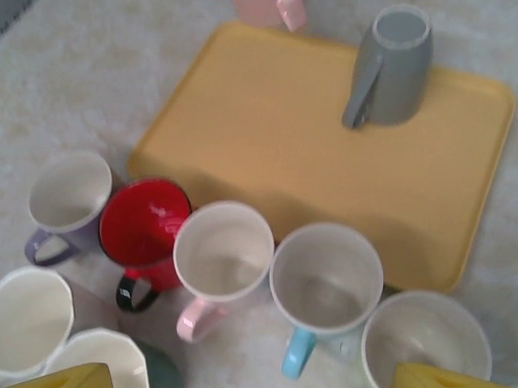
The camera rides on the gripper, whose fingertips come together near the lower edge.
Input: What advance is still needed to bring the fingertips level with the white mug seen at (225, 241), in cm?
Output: The gripper's remaining advance to be level with the white mug seen at (225, 241) is 26.0 cm.
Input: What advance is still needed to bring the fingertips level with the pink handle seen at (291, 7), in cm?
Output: The gripper's remaining advance to be level with the pink handle seen at (291, 7) is 30.9 cm.
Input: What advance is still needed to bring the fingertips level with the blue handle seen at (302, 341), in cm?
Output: The gripper's remaining advance to be level with the blue handle seen at (302, 341) is 15.5 cm.
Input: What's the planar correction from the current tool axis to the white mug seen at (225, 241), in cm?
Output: Aligning the claw with the white mug seen at (225, 241) in gripper coordinates takes 2.2 cm left and 9.7 cm down.
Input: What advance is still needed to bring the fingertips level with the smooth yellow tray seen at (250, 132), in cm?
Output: The gripper's remaining advance to be level with the smooth yellow tray seen at (250, 132) is 41.2 cm.
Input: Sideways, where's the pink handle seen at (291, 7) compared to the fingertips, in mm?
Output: The side offset from the fingertips to the pink handle seen at (291, 7) works out to 36 mm right.
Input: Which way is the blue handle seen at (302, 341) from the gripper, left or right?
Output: To center on the blue handle seen at (302, 341), the arm must translate right.
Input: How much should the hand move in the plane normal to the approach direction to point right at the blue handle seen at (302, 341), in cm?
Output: The in-plane displacement from the gripper axis to the blue handle seen at (302, 341) amounts to 3.8 cm right and 12.3 cm down.
